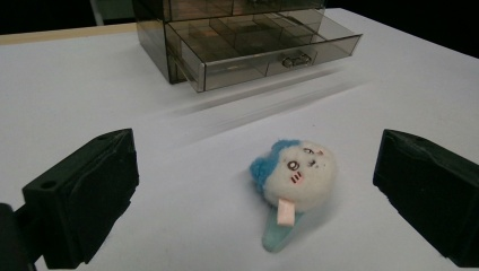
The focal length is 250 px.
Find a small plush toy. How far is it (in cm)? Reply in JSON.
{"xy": [293, 173], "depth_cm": 17.0}
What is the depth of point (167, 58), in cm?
26.8
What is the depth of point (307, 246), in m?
0.16
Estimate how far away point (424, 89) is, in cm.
35.0
